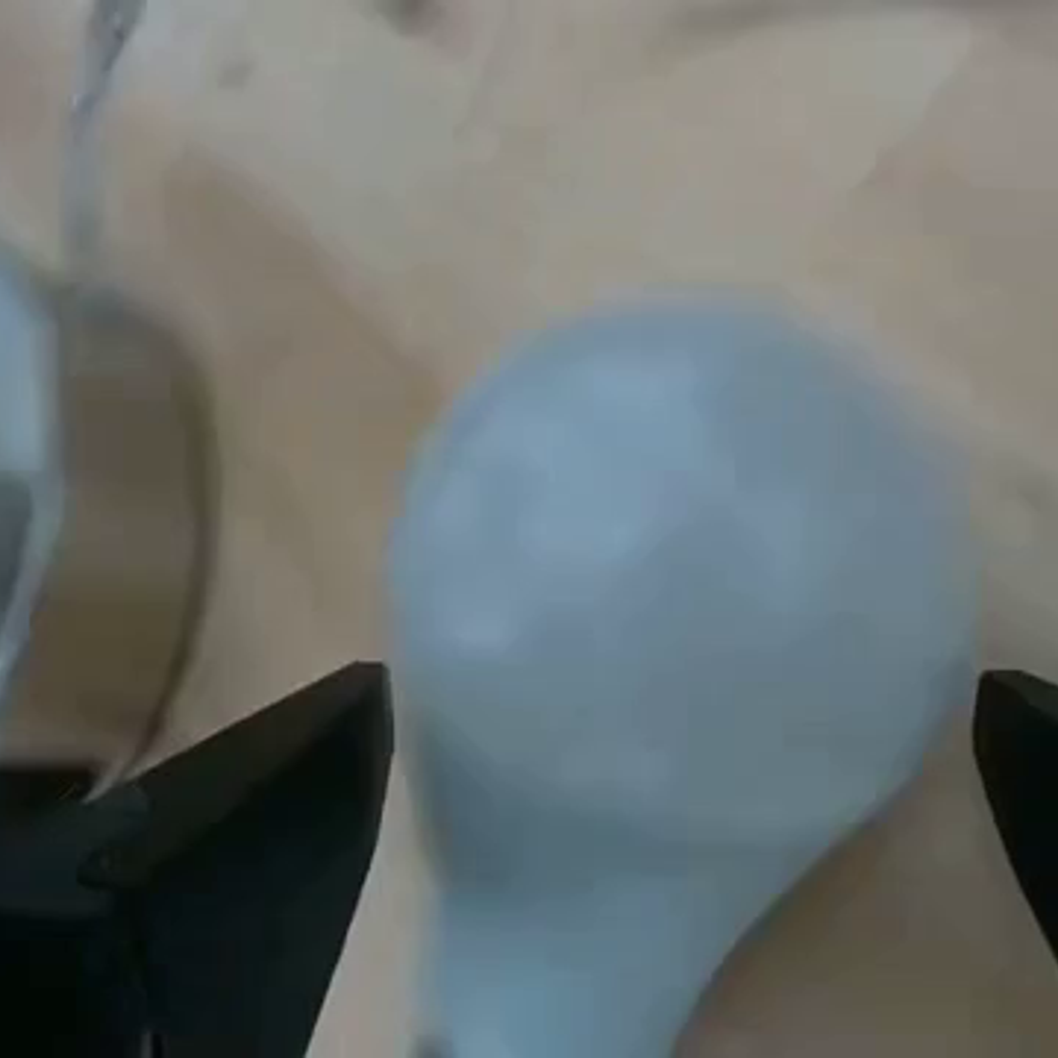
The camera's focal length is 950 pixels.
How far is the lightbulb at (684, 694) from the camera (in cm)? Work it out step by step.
Actual size ~ 10.1 cm
Edges: (670, 305), (696, 1004)
Size in pixels = sqrt((696 - 670)**2 + (1004 - 305)**2) = 699 px
Distance from the camera = focal length * actual size / size in pixels = 950 * 10.1 / 699 = 13.7 cm
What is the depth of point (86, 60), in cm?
24.4
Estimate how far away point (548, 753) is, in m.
0.135
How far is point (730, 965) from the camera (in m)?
0.127
